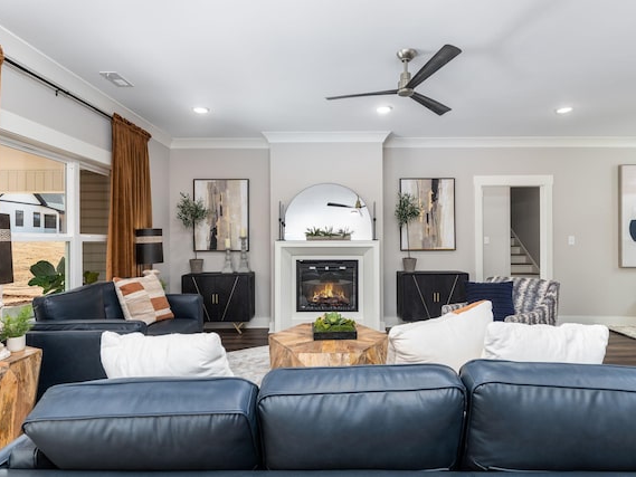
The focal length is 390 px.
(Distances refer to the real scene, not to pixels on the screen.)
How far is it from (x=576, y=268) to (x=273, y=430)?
567cm

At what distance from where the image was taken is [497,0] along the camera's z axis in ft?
7.17

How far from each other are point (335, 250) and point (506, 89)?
265cm

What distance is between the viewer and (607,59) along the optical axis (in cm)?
290

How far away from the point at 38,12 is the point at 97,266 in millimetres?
2259

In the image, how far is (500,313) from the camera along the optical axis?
340cm

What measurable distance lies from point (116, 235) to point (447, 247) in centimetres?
401

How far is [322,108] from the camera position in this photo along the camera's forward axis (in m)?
4.06

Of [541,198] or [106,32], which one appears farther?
[541,198]

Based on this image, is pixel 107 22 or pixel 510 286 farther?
pixel 510 286

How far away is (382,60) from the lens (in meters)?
2.94

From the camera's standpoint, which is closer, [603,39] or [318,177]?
[603,39]

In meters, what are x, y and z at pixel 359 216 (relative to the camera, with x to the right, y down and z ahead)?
(0.55, -0.29, 5.06)

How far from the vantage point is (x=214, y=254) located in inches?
212

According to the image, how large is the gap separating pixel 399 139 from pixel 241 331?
10.9ft

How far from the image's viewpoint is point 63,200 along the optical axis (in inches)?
140

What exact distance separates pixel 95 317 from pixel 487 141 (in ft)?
16.2

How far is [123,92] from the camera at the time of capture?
367cm

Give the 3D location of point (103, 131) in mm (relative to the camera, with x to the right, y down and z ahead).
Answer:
(-2081, -1043, 3853)

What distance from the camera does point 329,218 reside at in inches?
199

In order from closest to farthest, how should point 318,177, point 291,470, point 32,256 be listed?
point 291,470 < point 32,256 < point 318,177

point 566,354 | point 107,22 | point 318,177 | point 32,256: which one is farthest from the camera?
point 318,177

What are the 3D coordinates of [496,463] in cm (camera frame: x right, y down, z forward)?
(43, 53, 91)
